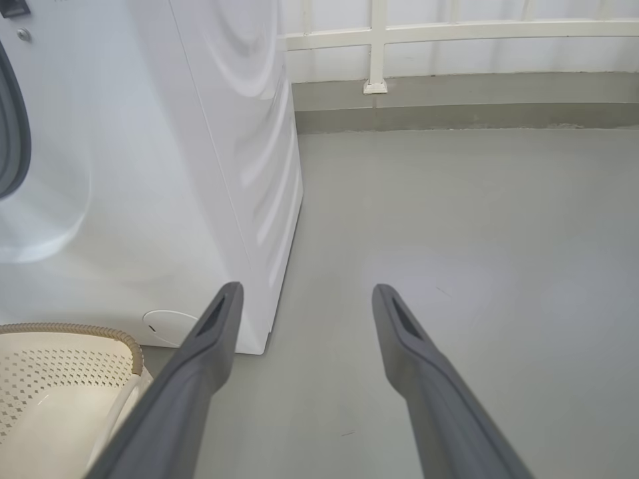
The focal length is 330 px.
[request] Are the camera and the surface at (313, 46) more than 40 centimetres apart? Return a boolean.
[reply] True
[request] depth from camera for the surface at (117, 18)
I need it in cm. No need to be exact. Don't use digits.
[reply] Seventeen centimetres.
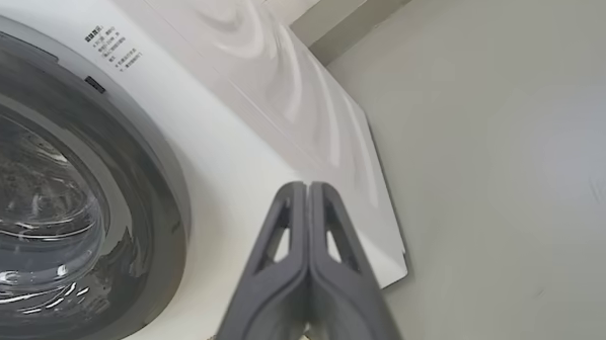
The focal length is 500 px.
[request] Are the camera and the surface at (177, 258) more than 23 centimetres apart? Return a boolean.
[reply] True
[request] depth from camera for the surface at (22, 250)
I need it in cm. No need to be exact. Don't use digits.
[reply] Sixty-five centimetres.
